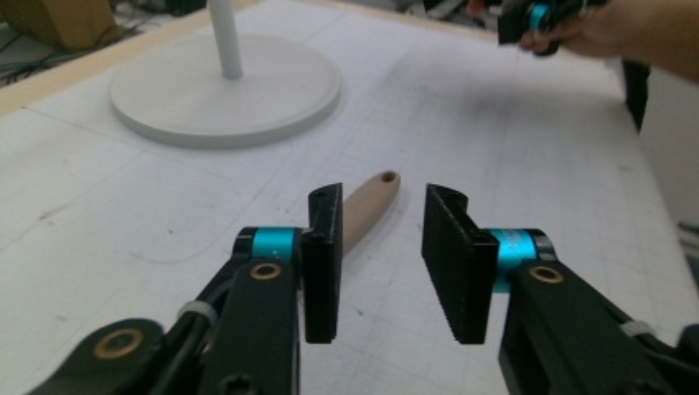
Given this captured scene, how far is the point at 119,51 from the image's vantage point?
1.364 ft

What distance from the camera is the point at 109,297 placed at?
18.2 centimetres

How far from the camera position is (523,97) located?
1.248 feet

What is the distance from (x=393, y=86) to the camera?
374mm

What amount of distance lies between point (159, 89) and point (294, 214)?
0.19 metres

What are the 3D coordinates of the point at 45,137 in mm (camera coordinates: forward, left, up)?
(271, 233, 46)

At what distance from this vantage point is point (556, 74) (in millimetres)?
431

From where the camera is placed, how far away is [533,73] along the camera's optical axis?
16.86 inches

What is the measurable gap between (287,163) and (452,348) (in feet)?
0.55

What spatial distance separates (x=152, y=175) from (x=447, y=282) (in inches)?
9.14

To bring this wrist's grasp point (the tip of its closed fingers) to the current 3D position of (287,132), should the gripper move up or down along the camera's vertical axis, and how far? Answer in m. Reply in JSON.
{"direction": "up", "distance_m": 0.060}

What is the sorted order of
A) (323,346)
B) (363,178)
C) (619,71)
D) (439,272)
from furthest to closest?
1. (619,71)
2. (363,178)
3. (323,346)
4. (439,272)

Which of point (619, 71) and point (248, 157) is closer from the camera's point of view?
point (248, 157)

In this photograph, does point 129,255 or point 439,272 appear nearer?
point 439,272

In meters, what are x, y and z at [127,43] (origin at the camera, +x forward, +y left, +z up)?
(0.440, 0.276, 0.191)

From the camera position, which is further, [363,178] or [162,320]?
[363,178]

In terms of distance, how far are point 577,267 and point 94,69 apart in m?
0.47

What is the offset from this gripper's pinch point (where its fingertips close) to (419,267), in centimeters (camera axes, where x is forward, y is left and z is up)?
(9.7, -3.1, -3.4)

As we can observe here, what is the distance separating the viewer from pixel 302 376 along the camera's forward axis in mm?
161

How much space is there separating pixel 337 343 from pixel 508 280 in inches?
4.65

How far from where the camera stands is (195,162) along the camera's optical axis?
0.864 feet

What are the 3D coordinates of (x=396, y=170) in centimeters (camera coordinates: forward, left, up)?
(27.4, -3.6, 2.1)

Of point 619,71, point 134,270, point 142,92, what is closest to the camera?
point 134,270

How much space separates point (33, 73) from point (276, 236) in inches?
83.83

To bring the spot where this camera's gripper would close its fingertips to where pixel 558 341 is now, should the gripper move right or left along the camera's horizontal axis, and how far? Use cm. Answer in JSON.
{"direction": "right", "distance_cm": 2.1}

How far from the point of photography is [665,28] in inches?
11.66

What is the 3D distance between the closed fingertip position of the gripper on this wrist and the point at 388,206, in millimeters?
125
